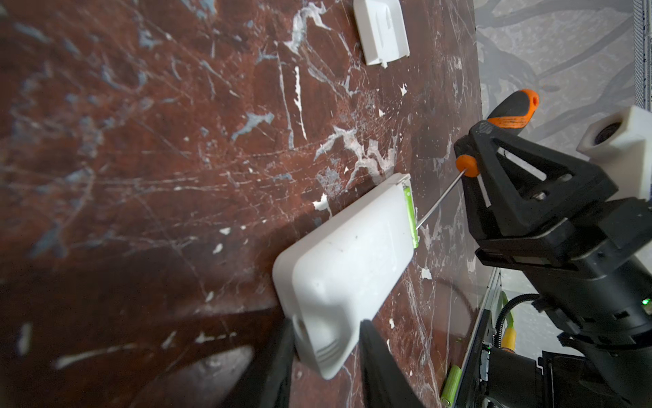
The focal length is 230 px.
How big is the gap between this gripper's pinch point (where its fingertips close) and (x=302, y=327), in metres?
0.010

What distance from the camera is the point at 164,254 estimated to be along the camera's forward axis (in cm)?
6.8

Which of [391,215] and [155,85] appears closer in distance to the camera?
[155,85]

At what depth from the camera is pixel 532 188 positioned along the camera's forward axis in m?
0.164

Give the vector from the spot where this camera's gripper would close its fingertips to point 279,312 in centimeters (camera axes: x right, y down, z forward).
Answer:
(-1.8, -0.8, 0.2)

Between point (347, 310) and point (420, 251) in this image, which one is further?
point (420, 251)

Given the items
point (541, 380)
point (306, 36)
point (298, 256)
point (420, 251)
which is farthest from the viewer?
point (541, 380)

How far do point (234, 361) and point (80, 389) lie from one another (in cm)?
3.9

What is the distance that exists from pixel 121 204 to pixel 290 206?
0.186 ft

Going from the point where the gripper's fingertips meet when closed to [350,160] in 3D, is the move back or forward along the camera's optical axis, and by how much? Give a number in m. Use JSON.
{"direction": "forward", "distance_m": 0.042}

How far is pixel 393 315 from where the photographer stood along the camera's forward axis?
167mm

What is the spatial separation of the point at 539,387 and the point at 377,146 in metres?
0.350

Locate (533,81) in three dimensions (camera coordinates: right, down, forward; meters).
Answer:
(0.428, -0.232, 0.467)

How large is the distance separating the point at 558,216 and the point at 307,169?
0.160m

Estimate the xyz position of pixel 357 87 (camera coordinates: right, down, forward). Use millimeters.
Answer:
(21, -68, 145)

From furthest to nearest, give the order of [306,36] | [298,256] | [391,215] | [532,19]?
1. [532,19]
2. [391,215]
3. [306,36]
4. [298,256]

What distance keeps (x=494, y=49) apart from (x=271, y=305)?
66.3 centimetres

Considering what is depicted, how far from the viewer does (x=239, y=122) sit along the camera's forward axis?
0.086m

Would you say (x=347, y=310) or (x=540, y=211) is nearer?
(x=347, y=310)

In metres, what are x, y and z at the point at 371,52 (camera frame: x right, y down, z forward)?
(0.029, -0.089, 0.144)

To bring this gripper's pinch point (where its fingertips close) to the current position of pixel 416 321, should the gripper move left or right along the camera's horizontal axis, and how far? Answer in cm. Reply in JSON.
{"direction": "right", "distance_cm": 8.0}

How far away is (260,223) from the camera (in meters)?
0.091

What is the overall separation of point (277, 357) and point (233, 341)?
1.9cm

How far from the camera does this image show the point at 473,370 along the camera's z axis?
29.1cm

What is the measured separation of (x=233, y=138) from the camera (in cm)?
8.4

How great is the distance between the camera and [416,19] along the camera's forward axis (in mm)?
226

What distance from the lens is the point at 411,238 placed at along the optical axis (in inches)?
6.01
